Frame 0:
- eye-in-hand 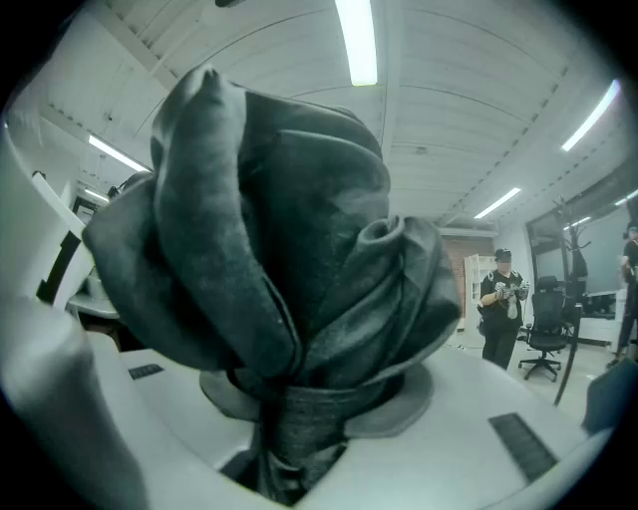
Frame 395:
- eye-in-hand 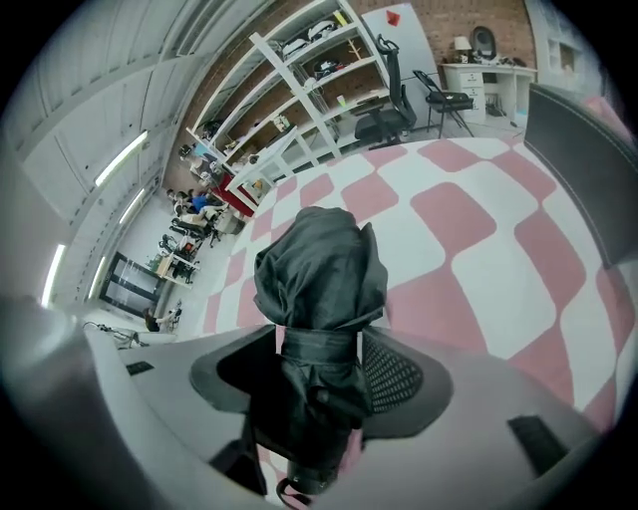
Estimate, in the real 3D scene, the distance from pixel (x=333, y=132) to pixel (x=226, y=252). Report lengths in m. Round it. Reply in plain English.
I get 3.0 m.
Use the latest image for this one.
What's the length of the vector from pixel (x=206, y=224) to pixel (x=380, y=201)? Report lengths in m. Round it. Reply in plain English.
My estimate is 4.0 m.
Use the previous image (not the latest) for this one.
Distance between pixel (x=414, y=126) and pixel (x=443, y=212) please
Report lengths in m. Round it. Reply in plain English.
I'd say 2.7 m.
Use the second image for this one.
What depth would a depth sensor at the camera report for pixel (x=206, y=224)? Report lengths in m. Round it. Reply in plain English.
The depth is 3.1 m.
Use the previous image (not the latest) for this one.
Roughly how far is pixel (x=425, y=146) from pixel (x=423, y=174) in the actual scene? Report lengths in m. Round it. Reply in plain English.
Roughly 0.6 m in a straight line.
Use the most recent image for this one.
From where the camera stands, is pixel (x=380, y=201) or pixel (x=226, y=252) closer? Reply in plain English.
It's pixel (x=380, y=201).
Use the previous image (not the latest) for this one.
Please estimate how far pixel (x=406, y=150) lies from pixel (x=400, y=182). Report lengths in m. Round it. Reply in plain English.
Just about 0.7 m.
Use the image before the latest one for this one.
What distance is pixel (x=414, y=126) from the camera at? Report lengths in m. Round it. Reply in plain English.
1.3 m from the camera.
